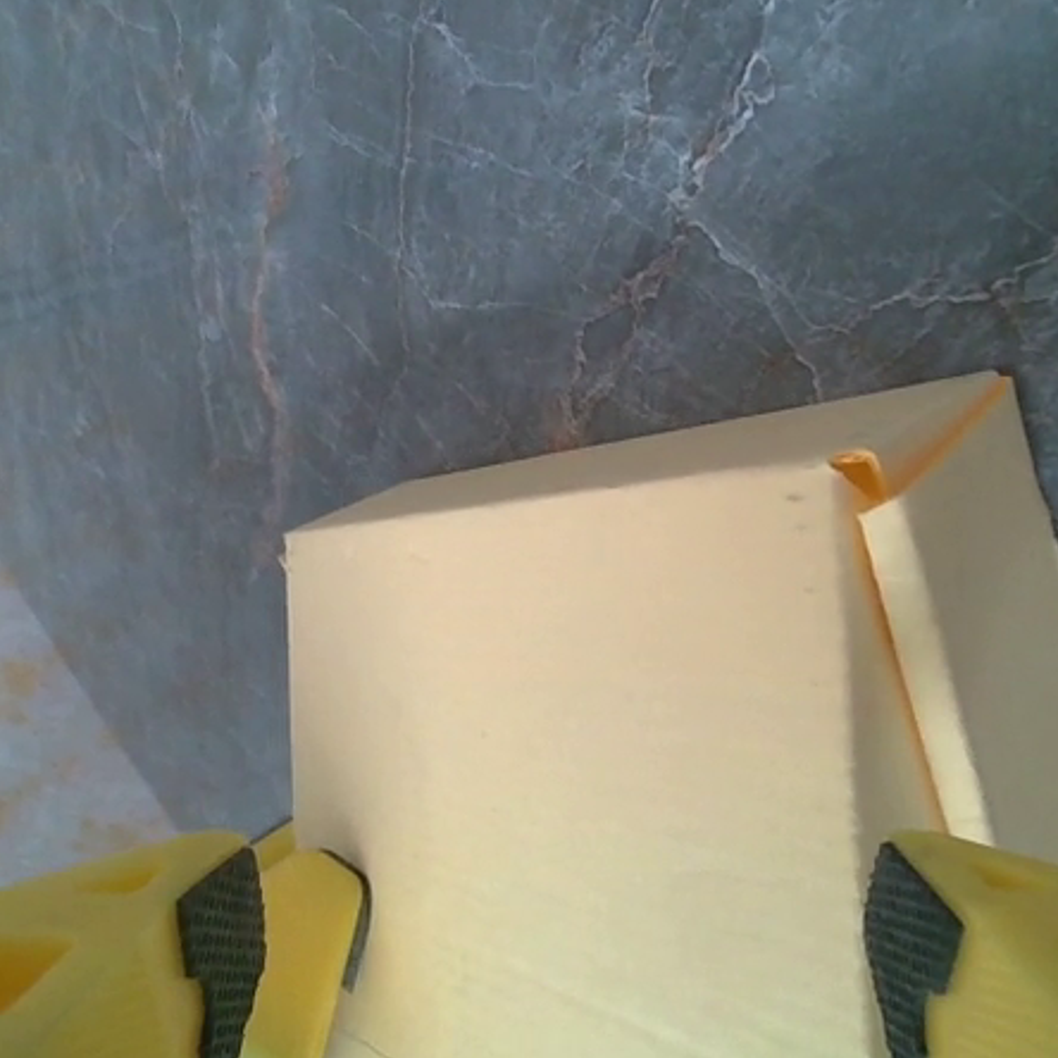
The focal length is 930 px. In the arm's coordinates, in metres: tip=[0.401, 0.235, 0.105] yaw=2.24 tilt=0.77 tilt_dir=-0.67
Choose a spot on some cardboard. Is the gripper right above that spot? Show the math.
Cardboard: pixel (613, 685)
Where the gripper would land: (760, 684)
Gap right in the image ~ -0.022 m
Gap up in the image ~ -0.013 m
Image right, in the arm's axes = (cos(yaw), sin(yaw)) = (cos(2.24), sin(2.24)) = (-0.620, 0.784)
Image up, in the arm's axes = (-sin(yaw), cos(yaw)) = (-0.784, -0.620)
Move = gap right * image right + gap up * image up = -0.022 * (-0.620, 0.784) + (-0.013) * (-0.784, -0.620) = (0.024, -0.009) m
Goal = tip + move = (0.401, 0.235) + (0.024, -0.009) = (0.425, 0.226) m
Length of the move = sqrt(0.024**2 + (-0.009)**2) = 0.026 m
Lined up (within 0.02 m)? 0.026 >= 0.02, so no
